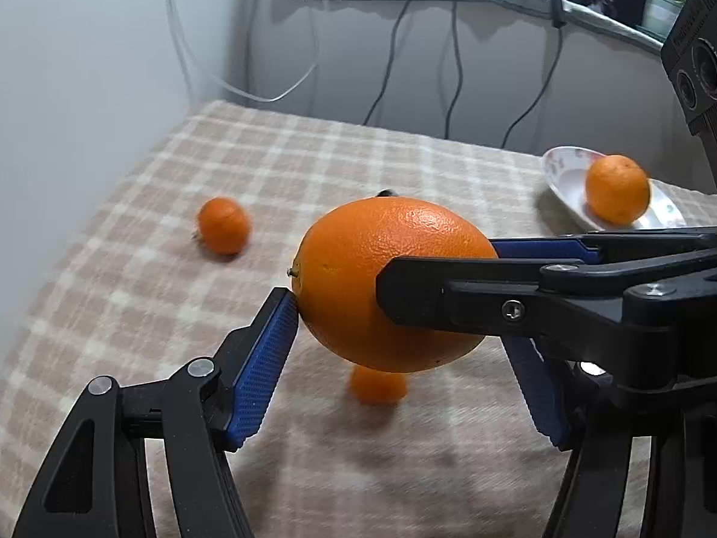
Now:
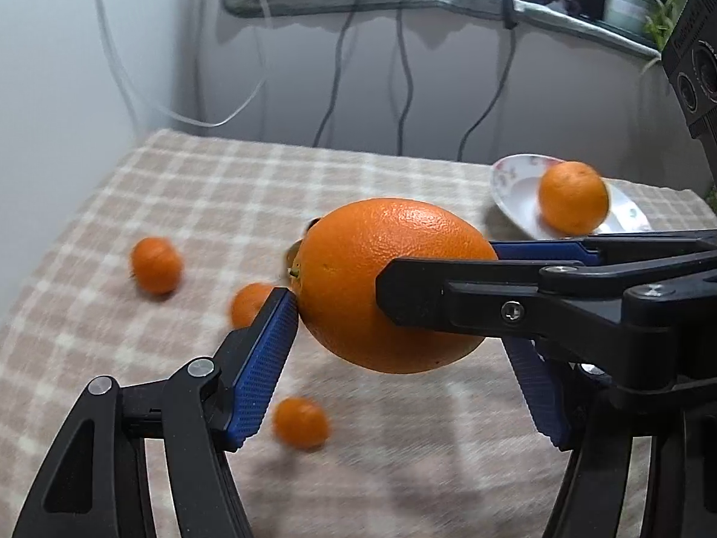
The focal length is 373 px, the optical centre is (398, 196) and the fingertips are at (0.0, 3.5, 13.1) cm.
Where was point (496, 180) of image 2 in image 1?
[547, 167]
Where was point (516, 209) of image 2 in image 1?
[565, 197]
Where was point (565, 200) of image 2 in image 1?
[612, 190]
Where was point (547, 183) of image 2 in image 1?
[595, 173]
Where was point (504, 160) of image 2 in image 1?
[553, 150]
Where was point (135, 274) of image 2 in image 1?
[199, 234]
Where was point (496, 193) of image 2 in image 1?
[549, 179]
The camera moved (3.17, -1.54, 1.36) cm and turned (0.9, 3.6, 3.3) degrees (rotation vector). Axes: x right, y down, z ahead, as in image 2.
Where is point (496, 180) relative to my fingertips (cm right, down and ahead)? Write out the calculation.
Same point in image 1: (547, 167)
Lens distortion: too large to triangulate
Estimated depth ≈ 34.0 cm
Right of the camera ≈ 9.2 cm
Down from the camera ≈ -1.5 cm
Offset = (right, down, depth) - fingertips = (9.2, -1.5, 34.0) - (0.0, 3.5, 13.1) = (9.2, -5.0, 20.9) cm
Would the fingertips close on that exact spot? no
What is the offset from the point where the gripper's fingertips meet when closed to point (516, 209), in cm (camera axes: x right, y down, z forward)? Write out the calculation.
Same point in image 1: (565, 197)
Lens distortion: too large to triangulate
Estimated depth ≈ 33.6 cm
Right of the camera ≈ 11.0 cm
Down from the camera ≈ 1.2 cm
Offset = (right, down, depth) - fingertips = (11.0, 1.2, 33.6) - (0.0, 3.5, 13.1) = (11.0, -2.3, 20.5) cm
Would the fingertips close on that exact spot? no
